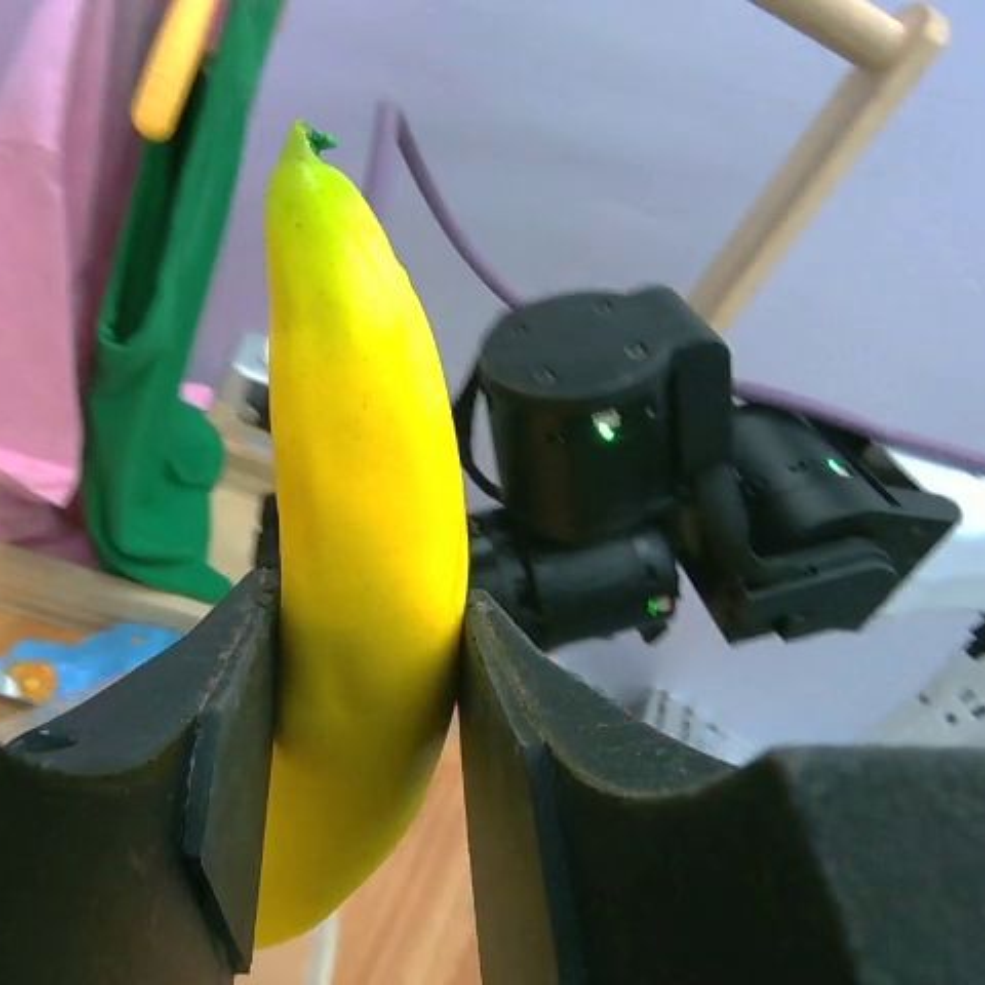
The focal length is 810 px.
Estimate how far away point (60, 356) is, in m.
0.391
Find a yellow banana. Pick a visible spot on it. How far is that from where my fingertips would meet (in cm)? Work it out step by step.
Where the fingertips would meet: at (369, 599), depth: about 14.9 cm
Yellow banana: at (368, 470), depth: about 11.3 cm
Ahead = object depth - fingertip depth = 11.3 - 14.9 = -3.6 cm
Right of the fingertips: about 0.0 cm
Down from the fingertips: about -2.3 cm
Straight-line distance = sqrt(ahead^2 + right^2 + down^2) = sqrt((-3.6)^2 + 0.0^2 + (-2.3)^2) = 4.3 cm
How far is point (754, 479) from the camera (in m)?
0.276
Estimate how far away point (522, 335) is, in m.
0.247
